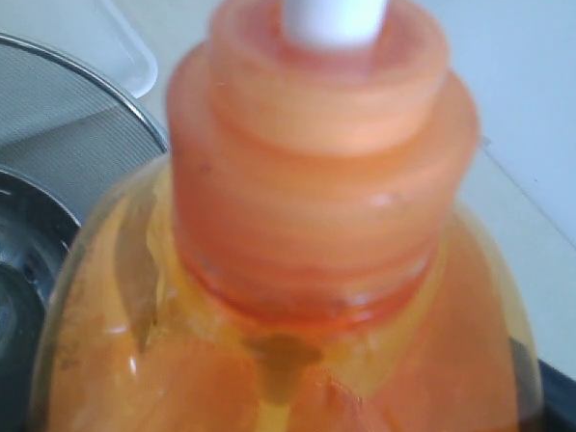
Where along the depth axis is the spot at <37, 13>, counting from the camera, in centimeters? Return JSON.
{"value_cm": 34.0}
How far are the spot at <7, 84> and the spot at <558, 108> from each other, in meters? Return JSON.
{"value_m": 0.364}
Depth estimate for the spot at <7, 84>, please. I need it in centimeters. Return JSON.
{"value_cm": 22.8}
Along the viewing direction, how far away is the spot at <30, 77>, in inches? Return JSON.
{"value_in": 8.9}
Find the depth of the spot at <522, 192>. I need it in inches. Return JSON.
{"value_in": 16.3}
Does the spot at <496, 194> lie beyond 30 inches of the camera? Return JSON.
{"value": false}
